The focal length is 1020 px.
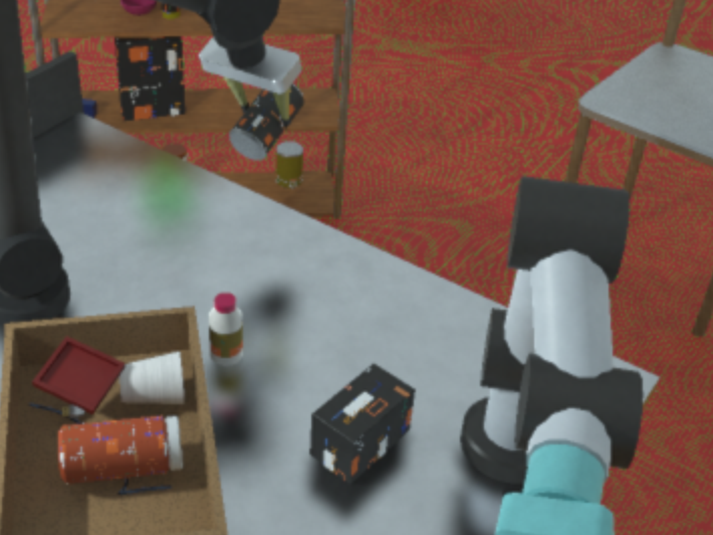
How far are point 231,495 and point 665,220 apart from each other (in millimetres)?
1875

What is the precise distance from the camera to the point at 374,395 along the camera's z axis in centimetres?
129.5

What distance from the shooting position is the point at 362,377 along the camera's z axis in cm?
131.7

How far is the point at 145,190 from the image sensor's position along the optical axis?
5.685 feet

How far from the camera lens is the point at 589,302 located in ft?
3.31

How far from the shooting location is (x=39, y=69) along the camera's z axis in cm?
179.7

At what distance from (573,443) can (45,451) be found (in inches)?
26.76

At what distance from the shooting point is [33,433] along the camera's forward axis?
51.11 inches

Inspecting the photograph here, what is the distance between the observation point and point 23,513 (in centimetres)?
120.2

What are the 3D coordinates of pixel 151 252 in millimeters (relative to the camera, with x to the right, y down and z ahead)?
(-329, -23, 1604)

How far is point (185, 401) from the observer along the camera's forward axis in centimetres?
136.2

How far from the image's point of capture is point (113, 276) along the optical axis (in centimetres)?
155.2

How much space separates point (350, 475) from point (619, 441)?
1.303 ft

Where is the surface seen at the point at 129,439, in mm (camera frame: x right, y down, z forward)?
(-275, 208, 1213)

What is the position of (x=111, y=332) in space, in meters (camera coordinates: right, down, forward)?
(-0.340, 0.091, 1.386)
